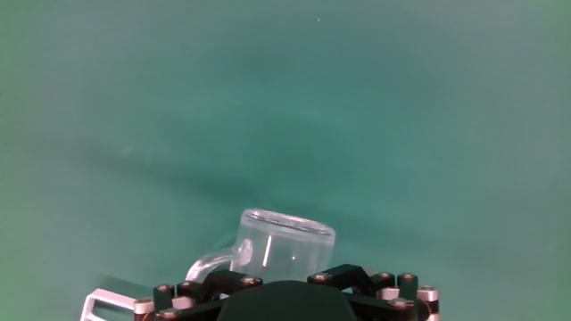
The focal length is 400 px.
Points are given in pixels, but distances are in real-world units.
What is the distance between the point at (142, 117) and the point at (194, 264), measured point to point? 13.1 cm
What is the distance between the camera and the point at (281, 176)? 33.6 cm
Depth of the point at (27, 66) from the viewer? 33.1 cm
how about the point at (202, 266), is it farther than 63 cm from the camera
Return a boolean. false
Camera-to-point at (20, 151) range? 33.8 cm
